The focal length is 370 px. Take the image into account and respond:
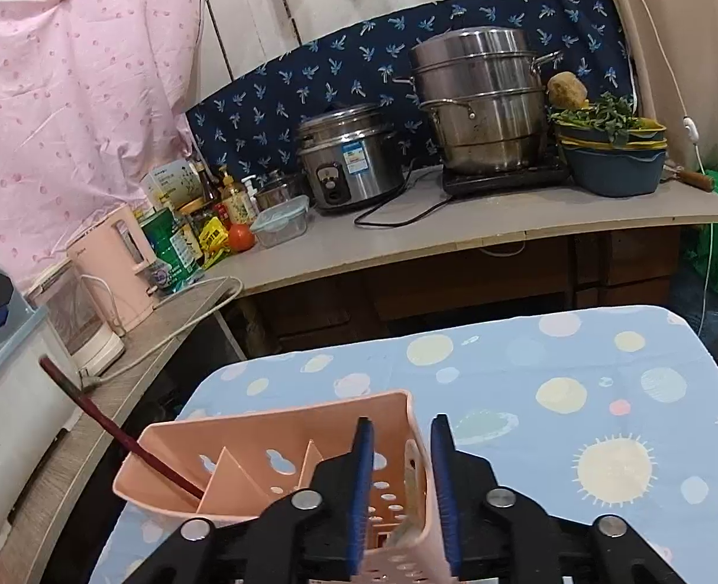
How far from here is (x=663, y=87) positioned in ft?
2.014

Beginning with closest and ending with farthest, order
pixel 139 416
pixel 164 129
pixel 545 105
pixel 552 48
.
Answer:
pixel 139 416 < pixel 545 105 < pixel 552 48 < pixel 164 129

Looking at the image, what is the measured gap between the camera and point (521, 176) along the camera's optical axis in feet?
2.266

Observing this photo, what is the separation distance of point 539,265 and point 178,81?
1.277 meters

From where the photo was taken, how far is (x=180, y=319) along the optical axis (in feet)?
2.030

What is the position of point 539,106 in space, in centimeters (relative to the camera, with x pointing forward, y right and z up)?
(64.8, 36.7, 41.3)

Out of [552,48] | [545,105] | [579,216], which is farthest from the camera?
[552,48]

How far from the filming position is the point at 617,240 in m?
0.599

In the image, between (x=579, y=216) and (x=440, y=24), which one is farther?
(x=440, y=24)

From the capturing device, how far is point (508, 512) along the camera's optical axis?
55 millimetres

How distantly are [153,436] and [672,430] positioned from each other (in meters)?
0.395

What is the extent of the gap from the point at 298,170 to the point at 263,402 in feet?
3.226

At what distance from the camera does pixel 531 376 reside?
317mm

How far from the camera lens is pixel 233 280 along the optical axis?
0.744 metres

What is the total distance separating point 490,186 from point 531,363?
0.501 meters

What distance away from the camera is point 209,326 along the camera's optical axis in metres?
0.731

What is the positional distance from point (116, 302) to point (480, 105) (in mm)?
841

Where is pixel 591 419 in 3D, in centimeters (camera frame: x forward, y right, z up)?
(24.7, 19.2, -10.2)

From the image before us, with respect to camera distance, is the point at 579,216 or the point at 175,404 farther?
the point at 175,404

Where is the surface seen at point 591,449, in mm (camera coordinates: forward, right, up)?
(222, 179, -119)

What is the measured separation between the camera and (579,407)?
262 mm

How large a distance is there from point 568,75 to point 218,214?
103.4 cm
